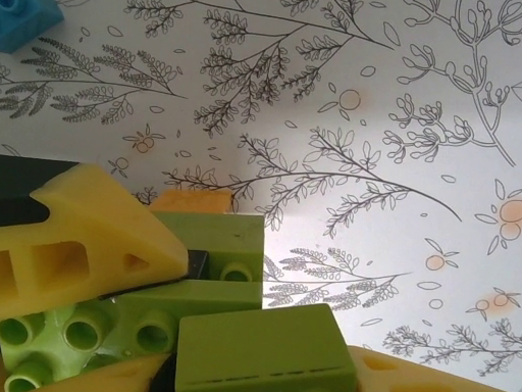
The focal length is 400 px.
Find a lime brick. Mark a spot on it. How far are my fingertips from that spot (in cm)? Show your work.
Where the fingertips would meet: pixel (249, 364), depth ≈ 9.3 cm
Lime brick: pixel (262, 356), depth ≈ 7.4 cm
Forward = object depth - fingertip depth = 7.4 - 9.3 = -1.9 cm
Right of the fingertips ≈ 0.2 cm
Down from the fingertips ≈ -0.9 cm
Straight-line distance = sqrt(forward^2 + right^2 + down^2) = sqrt((-1.9)^2 + 0.2^2 + (-0.9)^2) = 2.1 cm
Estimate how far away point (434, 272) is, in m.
0.195
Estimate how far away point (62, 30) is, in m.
0.173
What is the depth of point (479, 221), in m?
0.187
